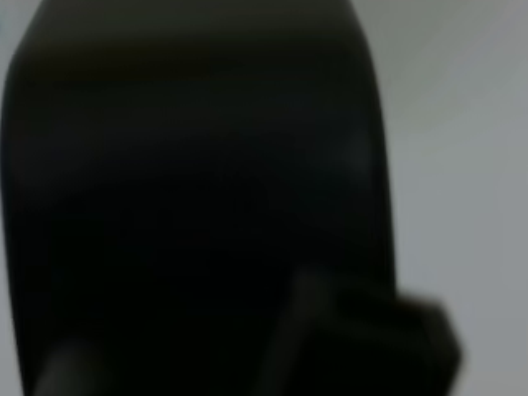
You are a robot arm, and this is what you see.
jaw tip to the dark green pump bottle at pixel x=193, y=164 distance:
35 mm
